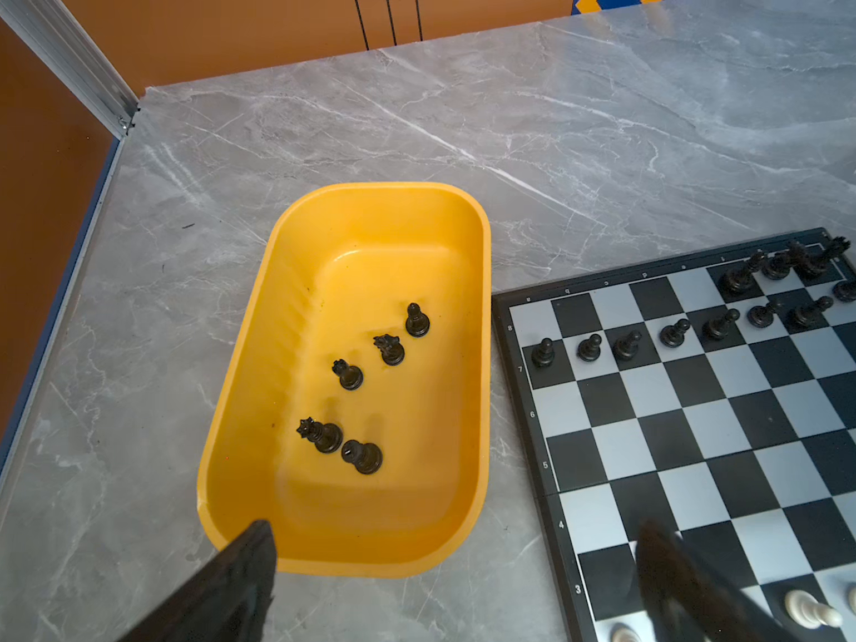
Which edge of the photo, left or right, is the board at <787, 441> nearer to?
right
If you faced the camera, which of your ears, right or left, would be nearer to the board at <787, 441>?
left
